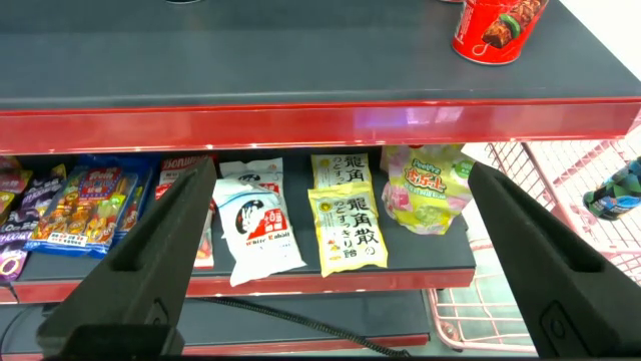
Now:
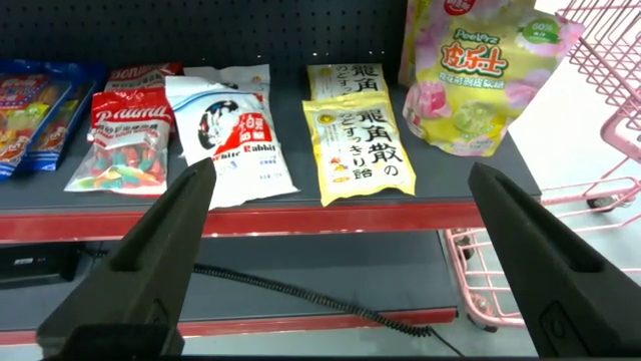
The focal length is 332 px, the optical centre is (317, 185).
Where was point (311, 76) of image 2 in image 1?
[314, 166]
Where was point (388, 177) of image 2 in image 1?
[367, 256]
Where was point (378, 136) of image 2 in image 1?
[361, 222]
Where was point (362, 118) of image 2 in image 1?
[350, 207]
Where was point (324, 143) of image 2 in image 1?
[323, 228]
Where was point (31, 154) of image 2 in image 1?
[116, 235]
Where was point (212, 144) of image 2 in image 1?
[245, 231]
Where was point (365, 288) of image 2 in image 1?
[356, 317]
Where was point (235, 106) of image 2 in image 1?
[262, 204]
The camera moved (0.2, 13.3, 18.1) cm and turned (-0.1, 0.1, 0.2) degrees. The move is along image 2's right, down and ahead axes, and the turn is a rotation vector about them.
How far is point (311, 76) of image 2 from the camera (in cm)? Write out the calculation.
In image 1: (314, 166)
Lens distortion: small
With the camera's turn undone = (314, 166) rotated by (0.1, -0.1, -0.2) degrees = (313, 165)
Shift in y = 165 - 76 = 89 px
Pixels from centre = 165 - 185 = -20 px
Depth = (focal length × move down - pixels from centre × move ahead) / shift = (332 × 13.3 - (-20) × 18.1) / 89 = (4415.6 - (-362)) / 89 = 4777.6 / 89 = 53.7 cm
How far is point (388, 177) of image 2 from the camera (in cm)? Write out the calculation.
In image 1: (367, 256)
Lens distortion: small
With the camera's turn undone = (367, 256) rotated by (0.1, -0.1, -0.2) degrees = (367, 255)
Shift in y = 255 - 177 = 78 px
Pixels from centre = 255 - 185 = 70 px
Depth = (focal length × move down - pixels from centre × move ahead) / shift = (332 × 13.3 - 70 × 18.1) / 78 = (4415.6 - 1267) / 78 = 3148.6 / 78 = 40.4 cm
